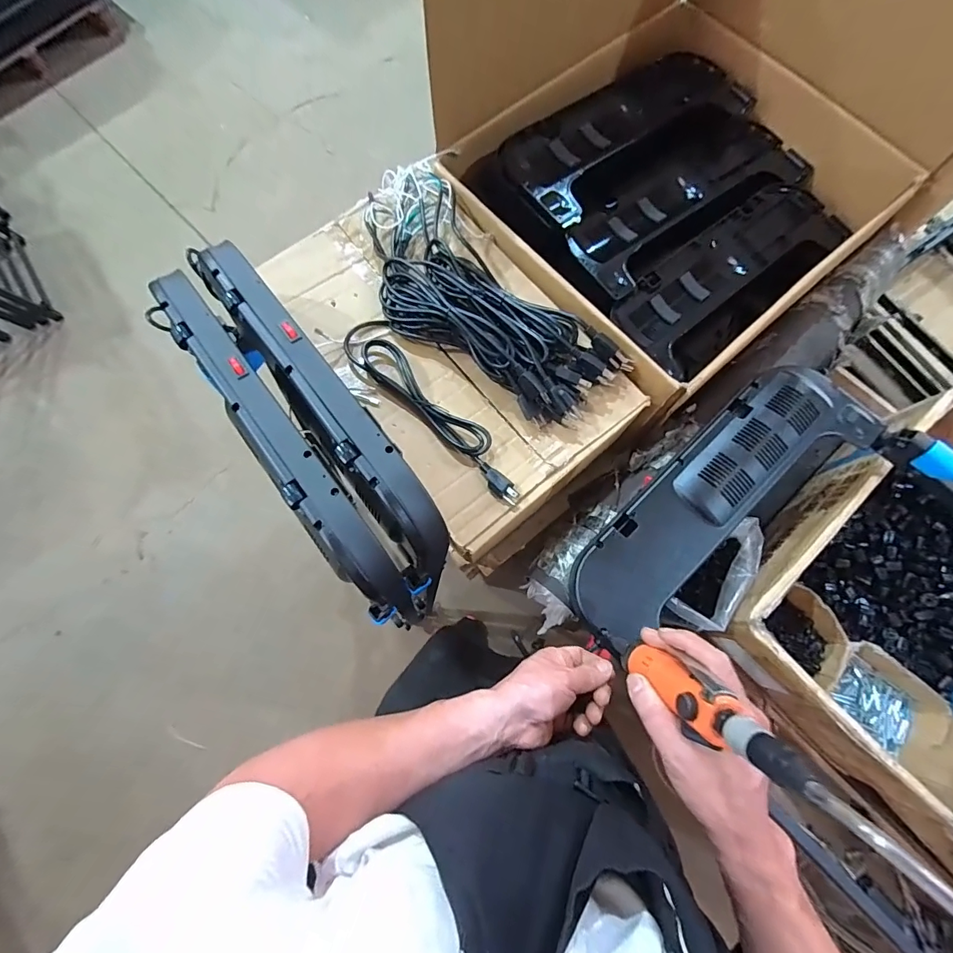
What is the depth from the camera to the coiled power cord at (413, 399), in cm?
59.4
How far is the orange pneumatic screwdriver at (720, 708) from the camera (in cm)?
35.3
